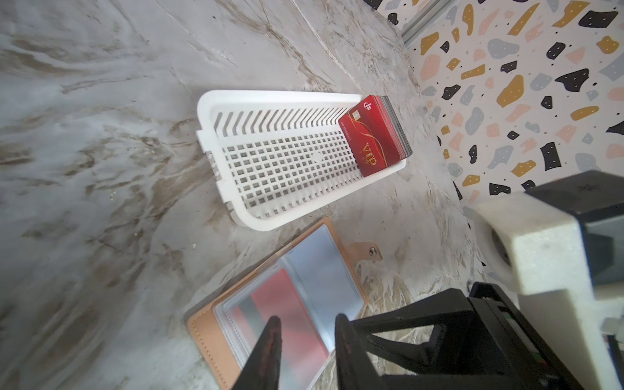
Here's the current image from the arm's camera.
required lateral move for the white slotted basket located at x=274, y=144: left
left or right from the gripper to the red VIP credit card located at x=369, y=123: right
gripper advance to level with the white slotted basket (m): 0.169
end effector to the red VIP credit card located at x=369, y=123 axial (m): 0.238
